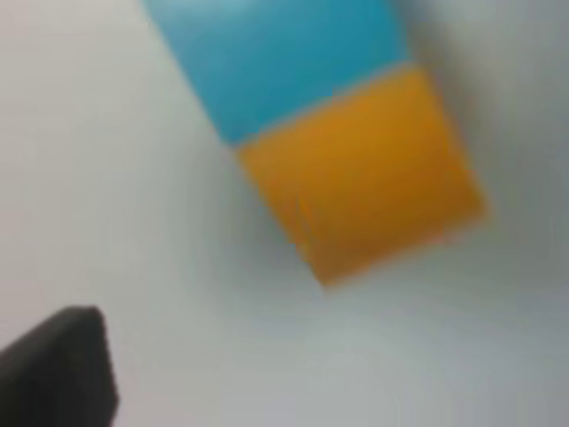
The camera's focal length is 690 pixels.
Prompt: Figure out whether the sky-blue cube seen at (277, 24) lies left or right of the hand.
(A) left
(B) right
Response: A

Prompt: Distance from the end of the fingers to the orange cube seen at (358, 175), please.
(A) 0.04 m
(B) 0.07 m
Response: A

Prompt: How far to go forward till I'm level with the sky-blue cube seen at (277, 24)?
(A) 0.01 m
(B) 0.03 m
Response: B

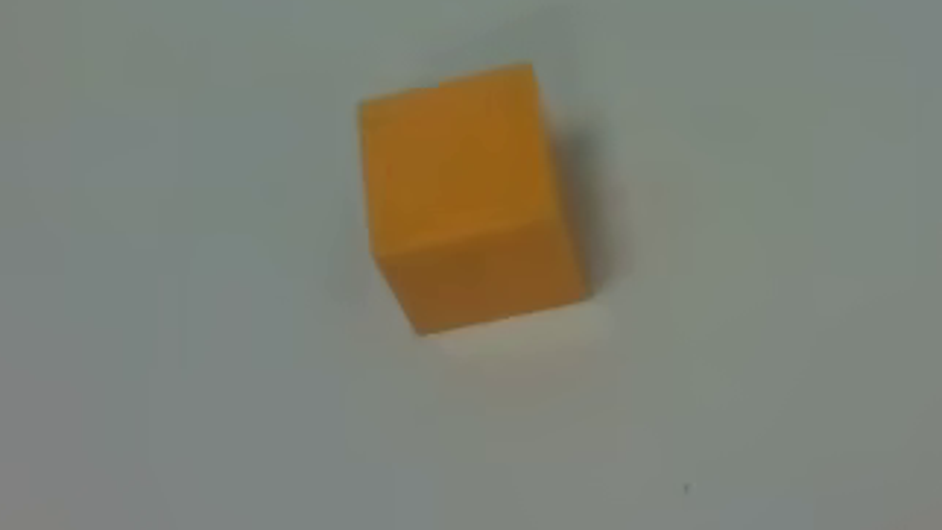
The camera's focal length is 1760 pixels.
Prompt: Distance from the end of the fingers to the orange cube, please.
(A) 0.20 m
(B) 0.47 m
(C) 0.13 m
(D) 0.31 m
Response: A

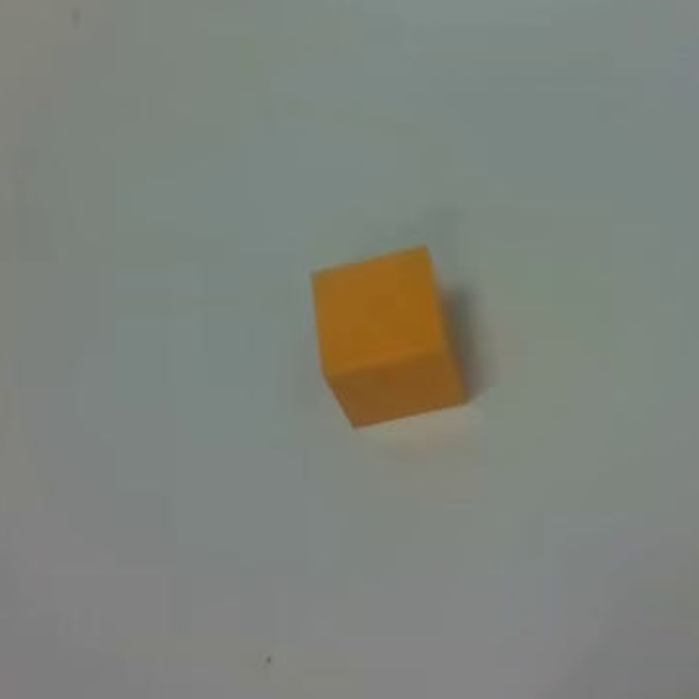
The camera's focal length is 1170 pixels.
Prompt: Distance from the end of the fingers to the orange block, please.
(A) 0.13 m
(B) 0.06 m
(C) 0.20 m
(D) 0.09 m
Response: C

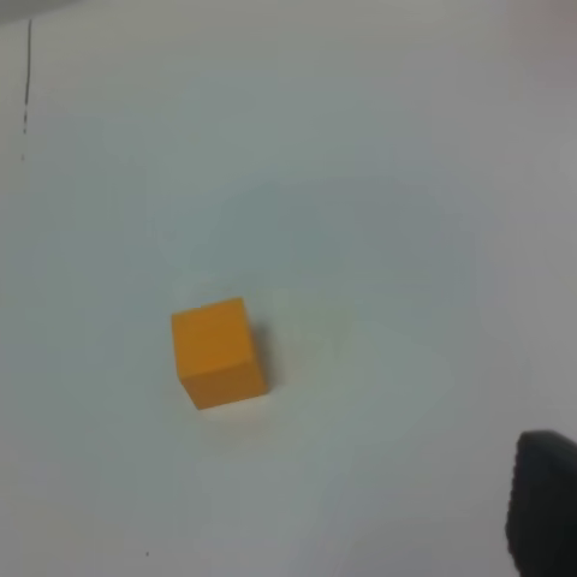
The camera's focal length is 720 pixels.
Prompt: Distance from the end of the fingers to the orange cube, please.
(A) 0.30 m
(B) 0.10 m
(C) 0.20 m
(D) 0.14 m
Response: C

